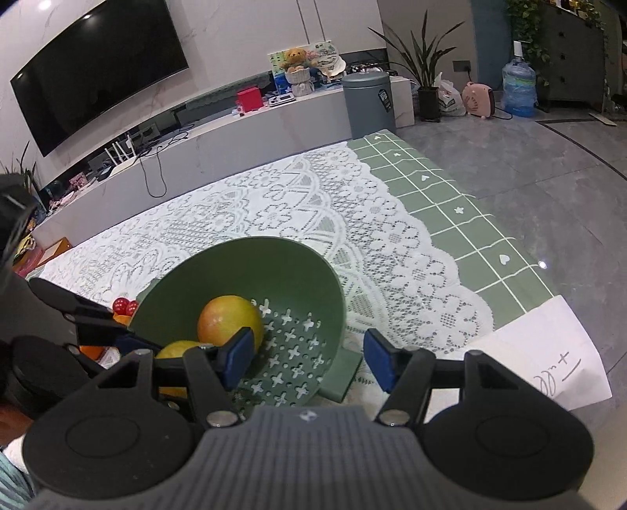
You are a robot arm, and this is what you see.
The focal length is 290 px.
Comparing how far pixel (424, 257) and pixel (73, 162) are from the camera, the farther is pixel (73, 162).
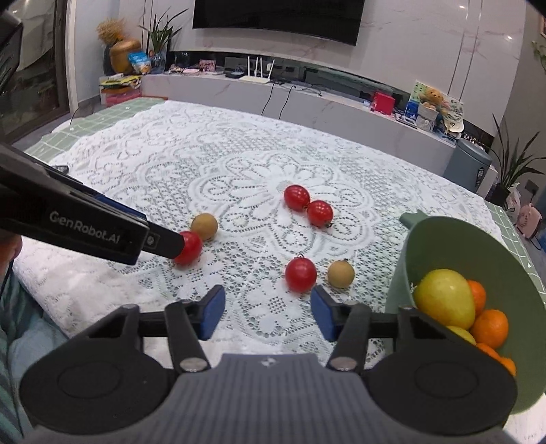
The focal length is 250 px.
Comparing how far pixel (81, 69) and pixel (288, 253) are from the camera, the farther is pixel (81, 69).
